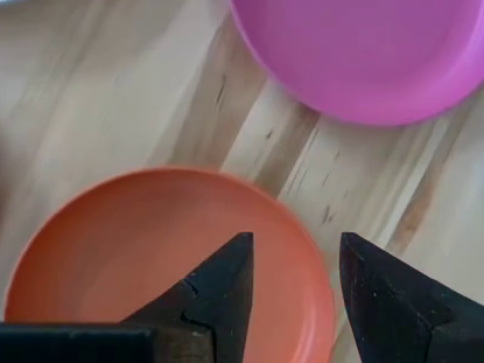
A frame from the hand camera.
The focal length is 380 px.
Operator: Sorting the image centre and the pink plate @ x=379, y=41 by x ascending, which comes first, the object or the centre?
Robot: The centre
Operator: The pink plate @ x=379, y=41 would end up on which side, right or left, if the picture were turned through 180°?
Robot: Left
